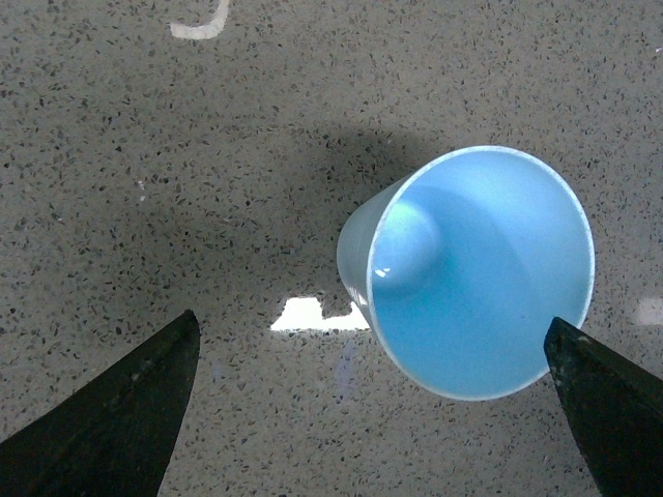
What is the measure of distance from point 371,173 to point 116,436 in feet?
0.51

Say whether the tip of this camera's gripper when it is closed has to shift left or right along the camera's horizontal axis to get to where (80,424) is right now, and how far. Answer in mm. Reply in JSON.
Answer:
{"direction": "left", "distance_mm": 50}

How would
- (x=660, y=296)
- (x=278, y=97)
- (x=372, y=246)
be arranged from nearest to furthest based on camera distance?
(x=372, y=246) → (x=278, y=97) → (x=660, y=296)

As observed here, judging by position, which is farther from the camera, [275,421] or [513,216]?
[275,421]

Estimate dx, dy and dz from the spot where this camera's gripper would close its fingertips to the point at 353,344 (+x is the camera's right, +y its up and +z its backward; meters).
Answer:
(0.001, -0.025, -0.098)

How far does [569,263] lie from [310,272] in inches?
4.15

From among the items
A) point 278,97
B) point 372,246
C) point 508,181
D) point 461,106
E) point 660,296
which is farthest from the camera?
point 660,296

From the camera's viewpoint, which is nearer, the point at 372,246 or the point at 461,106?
the point at 372,246

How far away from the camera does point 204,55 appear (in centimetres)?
17.6

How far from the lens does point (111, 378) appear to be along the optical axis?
0.07 metres

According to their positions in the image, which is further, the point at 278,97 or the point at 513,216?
the point at 278,97

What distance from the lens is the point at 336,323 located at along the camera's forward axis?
0.647 ft

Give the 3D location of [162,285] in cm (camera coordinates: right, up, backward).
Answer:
(-7.3, -1.3, -17.8)

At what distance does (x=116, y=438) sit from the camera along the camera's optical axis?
68 millimetres

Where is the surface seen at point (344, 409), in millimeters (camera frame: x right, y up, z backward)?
(6, -75, -201)

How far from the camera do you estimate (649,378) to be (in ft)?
0.25

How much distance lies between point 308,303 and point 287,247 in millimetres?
28

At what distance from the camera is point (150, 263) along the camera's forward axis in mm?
176

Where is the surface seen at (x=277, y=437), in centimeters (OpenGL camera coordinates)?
(-2.5, -8.6, -19.4)

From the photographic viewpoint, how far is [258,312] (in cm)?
18.8

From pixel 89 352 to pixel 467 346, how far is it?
0.506ft

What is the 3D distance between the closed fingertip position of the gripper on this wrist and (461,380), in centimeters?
5.0

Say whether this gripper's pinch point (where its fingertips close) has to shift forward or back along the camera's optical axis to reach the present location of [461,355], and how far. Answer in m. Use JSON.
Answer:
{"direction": "forward", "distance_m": 0.047}

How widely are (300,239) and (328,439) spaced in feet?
0.32

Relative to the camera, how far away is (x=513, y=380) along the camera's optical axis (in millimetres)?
132

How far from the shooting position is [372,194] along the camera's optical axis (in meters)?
0.20
